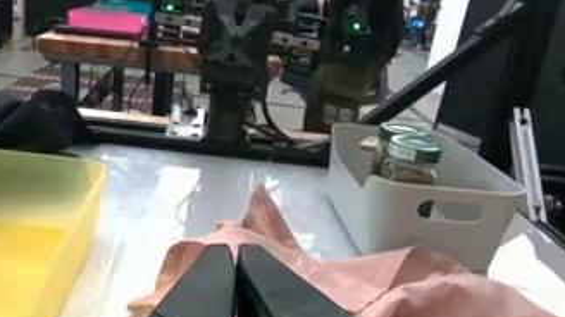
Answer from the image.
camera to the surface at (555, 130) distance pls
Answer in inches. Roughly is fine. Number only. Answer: 135
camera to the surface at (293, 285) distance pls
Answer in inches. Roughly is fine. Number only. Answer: 3
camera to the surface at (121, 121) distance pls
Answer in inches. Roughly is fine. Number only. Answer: 32
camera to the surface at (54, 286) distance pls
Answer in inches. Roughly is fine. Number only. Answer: 13
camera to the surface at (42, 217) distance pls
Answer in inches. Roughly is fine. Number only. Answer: 20
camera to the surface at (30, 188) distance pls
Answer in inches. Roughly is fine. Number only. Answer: 19
